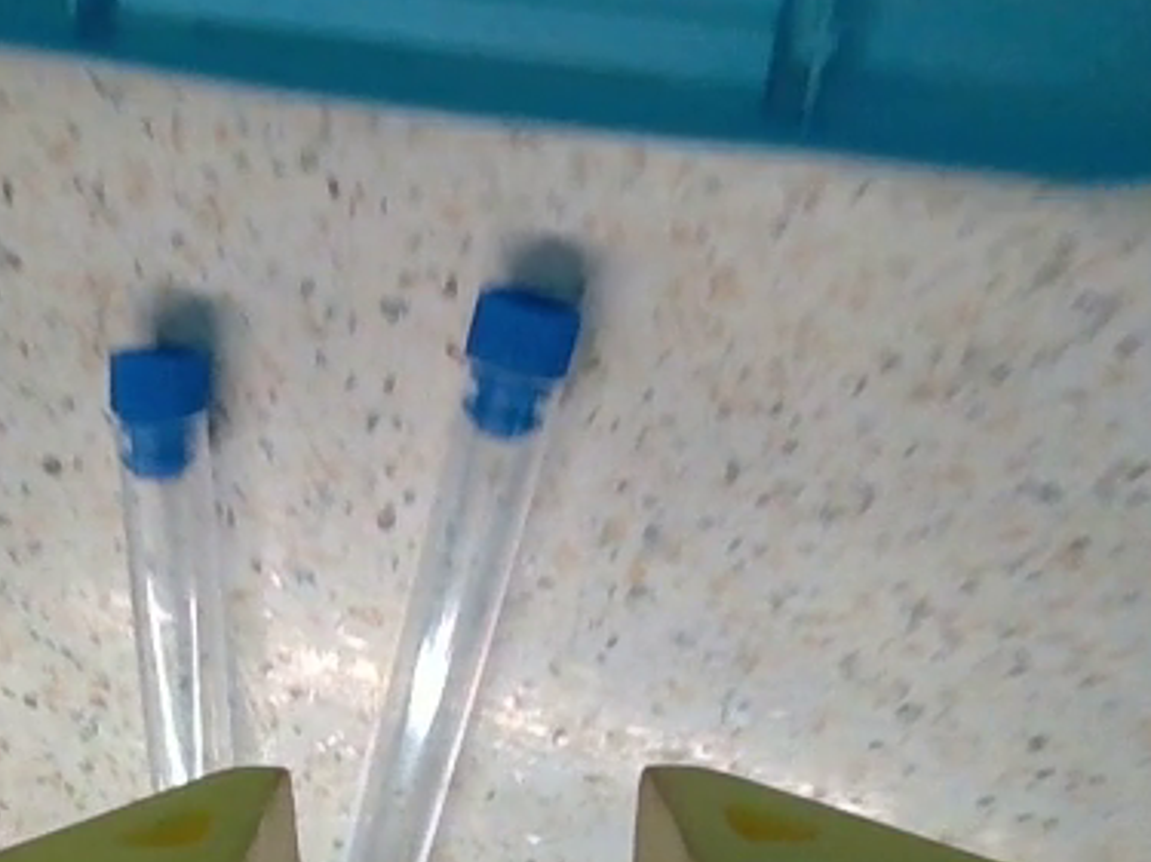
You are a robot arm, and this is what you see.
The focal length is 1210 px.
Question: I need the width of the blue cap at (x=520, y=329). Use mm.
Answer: Probably around 15 millimetres.

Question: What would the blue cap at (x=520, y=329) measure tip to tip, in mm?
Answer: around 21 millimetres

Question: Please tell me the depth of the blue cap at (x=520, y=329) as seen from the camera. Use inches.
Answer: Somewhere near 6.8 inches.

